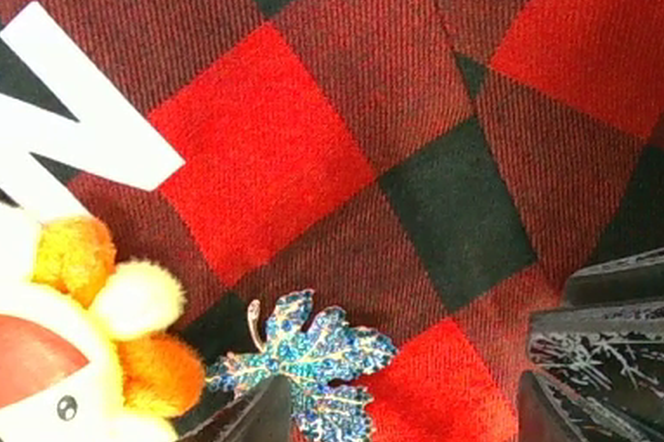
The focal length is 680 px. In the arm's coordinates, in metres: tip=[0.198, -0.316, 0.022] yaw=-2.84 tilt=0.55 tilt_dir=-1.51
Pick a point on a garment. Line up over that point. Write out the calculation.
Garment: at (429, 99)
Spot straight below the gripper: (398, 381)
Gap right in the picture ~ 0.007 m
Gap up in the picture ~ 0.062 m
Picture right, in the arm's axes = (cos(yaw), sin(yaw)) = (cos(-2.84), sin(-2.84)) = (-0.955, -0.297)
Picture up, in the arm's axes = (-sin(yaw), cos(yaw)) = (0.297, -0.955)
Move = gap right * picture right + gap up * picture up = 0.007 * (-0.955, -0.297) + 0.062 * (0.297, -0.955) = (0.012, -0.061) m
Goal = tip + move = (0.198, -0.316) + (0.012, -0.061) = (0.210, -0.377) m
Distance to move = sqrt(0.012**2 + (-0.061)**2) = 0.062 m
Lined up before the move (within 0.02 m)? 0.062 >= 0.02, so no
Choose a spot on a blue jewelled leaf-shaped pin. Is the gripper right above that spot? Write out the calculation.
Blue jewelled leaf-shaped pin: at (325, 354)
Spot straight below the gripper: (398, 381)
Gap right in the picture ~ -0.016 m
Gap up in the picture ~ 0.009 m
Picture right, in the arm's axes = (cos(yaw), sin(yaw)) = (cos(-2.84), sin(-2.84)) = (-0.955, -0.297)
Picture up, in the arm's axes = (-sin(yaw), cos(yaw)) = (0.297, -0.955)
Move = gap right * picture right + gap up * picture up = -0.016 * (-0.955, -0.297) + 0.009 * (0.297, -0.955) = (0.018, -0.004) m
Goal = tip + move = (0.198, -0.316) + (0.018, -0.004) = (0.216, -0.320) m
Distance to move = sqrt(0.018**2 + (-0.004)**2) = 0.018 m
Lined up (within 0.02 m)? 0.018 < 0.02, so yes
